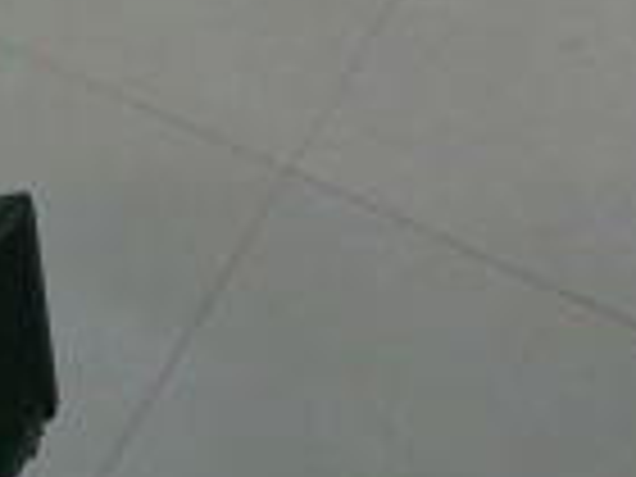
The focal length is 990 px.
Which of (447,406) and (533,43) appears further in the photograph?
(533,43)

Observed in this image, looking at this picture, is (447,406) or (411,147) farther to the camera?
(411,147)

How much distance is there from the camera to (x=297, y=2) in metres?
0.229

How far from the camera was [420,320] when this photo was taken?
196 millimetres

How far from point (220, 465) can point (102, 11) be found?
0.111 metres

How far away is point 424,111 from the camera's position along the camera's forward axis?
21.3cm

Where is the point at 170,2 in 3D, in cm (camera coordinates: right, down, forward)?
(-3.4, -5.6, 23.5)

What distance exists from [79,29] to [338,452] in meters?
0.117

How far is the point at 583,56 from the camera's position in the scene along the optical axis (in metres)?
0.211

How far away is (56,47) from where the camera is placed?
23.6 centimetres

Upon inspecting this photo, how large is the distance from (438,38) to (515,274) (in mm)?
59

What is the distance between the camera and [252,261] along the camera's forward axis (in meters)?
0.207

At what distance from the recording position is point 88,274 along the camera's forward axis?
21.2 cm

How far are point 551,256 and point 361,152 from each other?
4.7 cm

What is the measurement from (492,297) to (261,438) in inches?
2.06

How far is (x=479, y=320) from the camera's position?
0.636 feet

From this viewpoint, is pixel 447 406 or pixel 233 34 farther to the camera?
pixel 233 34

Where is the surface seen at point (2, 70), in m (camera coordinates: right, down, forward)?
(-0.072, -0.039, 0.235)

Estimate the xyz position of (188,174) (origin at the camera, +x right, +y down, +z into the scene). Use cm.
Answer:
(-2.7, -1.4, 21.7)

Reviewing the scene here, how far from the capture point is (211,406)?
0.197 m
